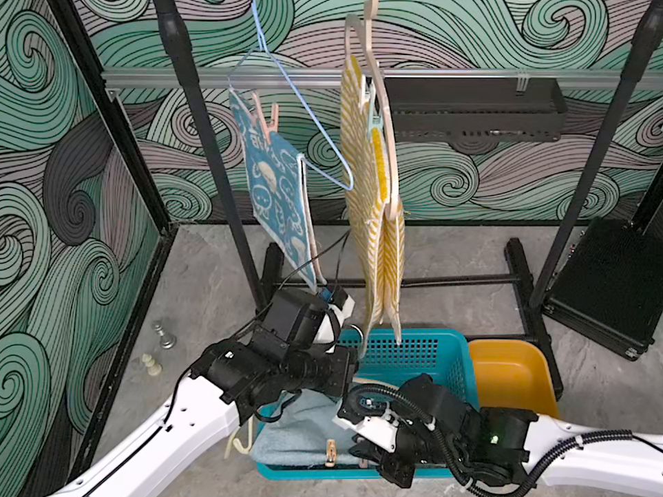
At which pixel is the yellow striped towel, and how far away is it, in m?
(381, 244), 0.641 m
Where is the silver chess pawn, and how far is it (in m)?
(168, 341), 1.004 m
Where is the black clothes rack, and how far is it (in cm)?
(540, 286), 97.6 cm
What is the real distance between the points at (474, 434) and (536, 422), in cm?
7.7
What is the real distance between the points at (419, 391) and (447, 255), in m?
0.623
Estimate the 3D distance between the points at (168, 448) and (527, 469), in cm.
36.5
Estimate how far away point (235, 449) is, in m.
0.768
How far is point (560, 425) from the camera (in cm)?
54.2
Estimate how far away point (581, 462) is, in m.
0.506
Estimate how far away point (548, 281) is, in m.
0.962
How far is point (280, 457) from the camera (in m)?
0.760
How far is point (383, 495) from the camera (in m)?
0.831
